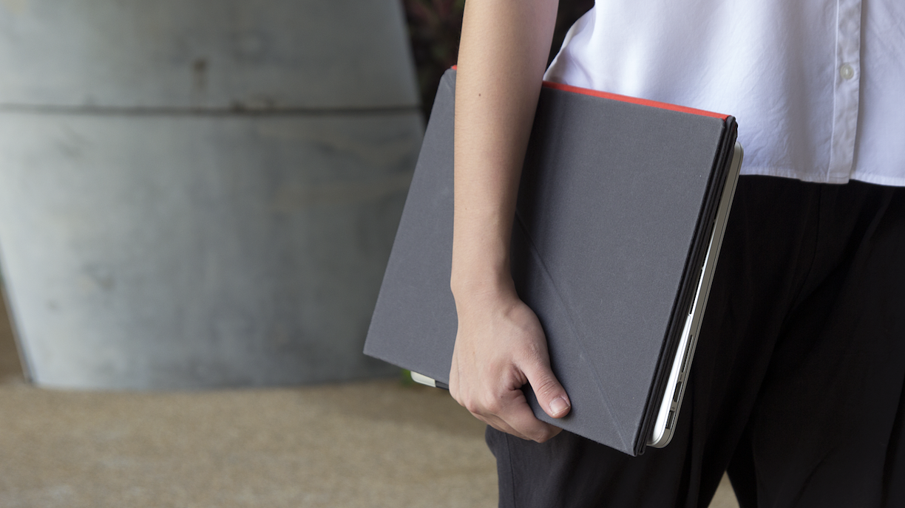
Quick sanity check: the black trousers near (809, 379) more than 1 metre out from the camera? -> yes
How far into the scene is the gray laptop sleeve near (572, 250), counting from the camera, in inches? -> 53.2 inches
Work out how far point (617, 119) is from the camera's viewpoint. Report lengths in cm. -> 133.7 centimetres
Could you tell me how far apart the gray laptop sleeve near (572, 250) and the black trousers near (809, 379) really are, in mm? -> 275 millimetres
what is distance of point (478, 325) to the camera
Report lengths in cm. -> 132.4 centimetres
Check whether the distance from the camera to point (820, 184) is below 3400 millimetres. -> yes
